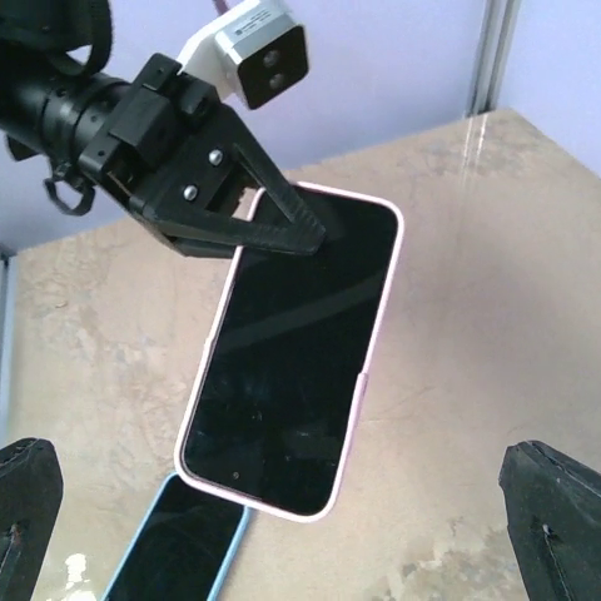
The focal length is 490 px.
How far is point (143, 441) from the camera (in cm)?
43.7
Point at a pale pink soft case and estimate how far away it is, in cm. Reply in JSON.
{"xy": [194, 481], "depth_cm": 21.4}
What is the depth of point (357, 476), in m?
0.394
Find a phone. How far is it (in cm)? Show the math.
Position in the image: (264, 438)
Opposite edges: (247, 505), (330, 188)
Span in pixels = sqrt((330 - 247)**2 + (505 - 188)**2) = 328 px
Physical span ~ 15.0 cm
Distance = focal length * physical span / span in pixels = 490 * 15.0 / 328 = 22.4 cm
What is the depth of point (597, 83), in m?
0.541
